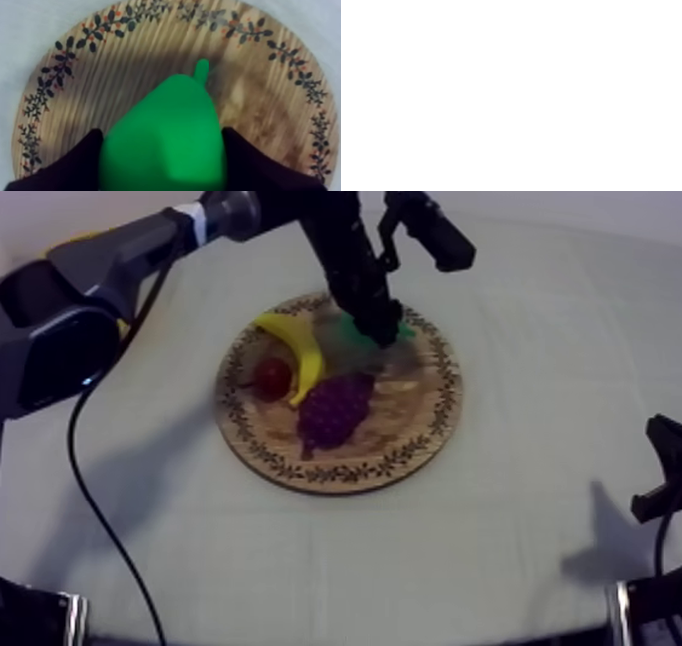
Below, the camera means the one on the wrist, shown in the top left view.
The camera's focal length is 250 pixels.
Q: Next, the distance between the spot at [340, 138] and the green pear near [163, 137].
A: Approximately 22.3 cm
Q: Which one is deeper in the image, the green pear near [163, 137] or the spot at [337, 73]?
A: The spot at [337, 73]
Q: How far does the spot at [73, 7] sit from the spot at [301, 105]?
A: Approximately 22.7 cm
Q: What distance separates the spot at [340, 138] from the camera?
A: Approximately 22.2 cm
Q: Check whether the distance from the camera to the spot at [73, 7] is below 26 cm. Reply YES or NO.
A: YES
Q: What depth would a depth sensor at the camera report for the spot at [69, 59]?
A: Approximately 18.9 cm
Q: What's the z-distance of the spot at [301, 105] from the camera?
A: Approximately 20.7 cm
